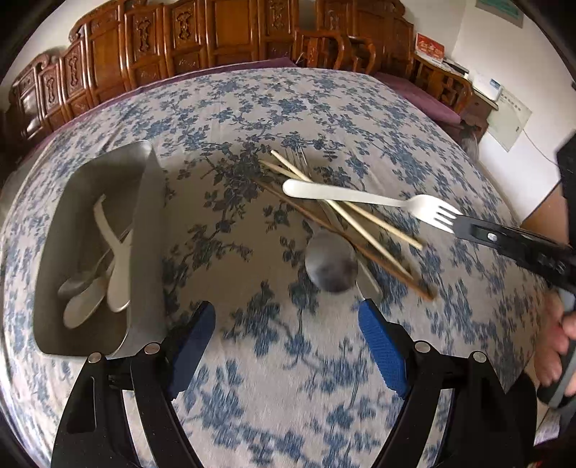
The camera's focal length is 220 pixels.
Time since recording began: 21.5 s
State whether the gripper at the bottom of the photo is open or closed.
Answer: Open
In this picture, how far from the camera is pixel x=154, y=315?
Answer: The distance between the lens and pixel x=154, y=315 is 12.8 cm.
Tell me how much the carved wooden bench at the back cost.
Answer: I can't tell the bench's price from a photo.
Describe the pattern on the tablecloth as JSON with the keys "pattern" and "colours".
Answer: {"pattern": "floral", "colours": ["blue", "white"]}
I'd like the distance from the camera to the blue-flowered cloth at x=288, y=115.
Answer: The image puts the blue-flowered cloth at x=288, y=115 at a depth of 30.7 cm.
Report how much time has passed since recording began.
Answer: 21.5 s
